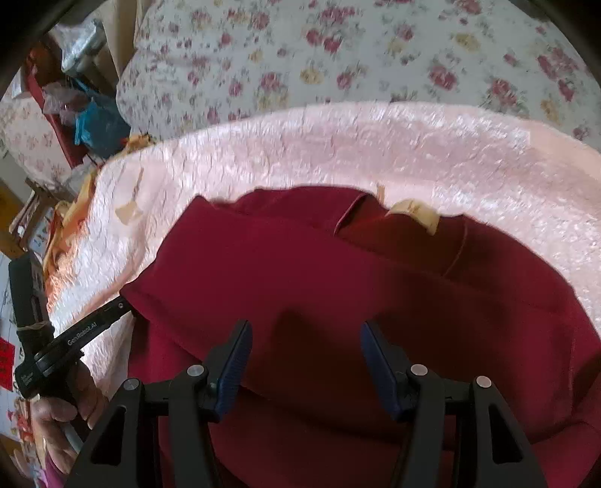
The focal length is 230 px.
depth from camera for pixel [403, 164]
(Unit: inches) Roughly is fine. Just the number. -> 7
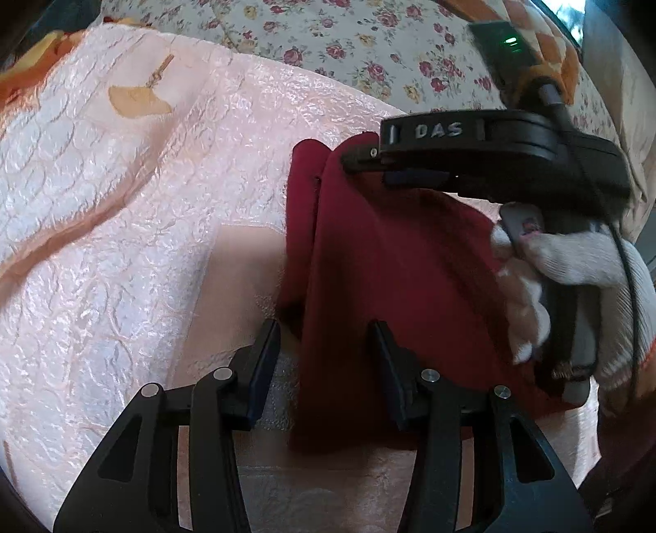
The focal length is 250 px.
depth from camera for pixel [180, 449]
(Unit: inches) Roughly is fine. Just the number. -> 3
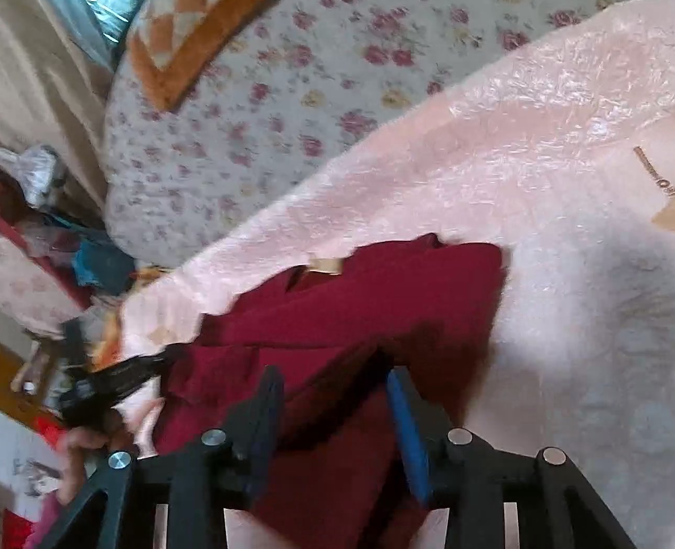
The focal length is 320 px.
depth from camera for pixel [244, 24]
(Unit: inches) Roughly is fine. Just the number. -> 12
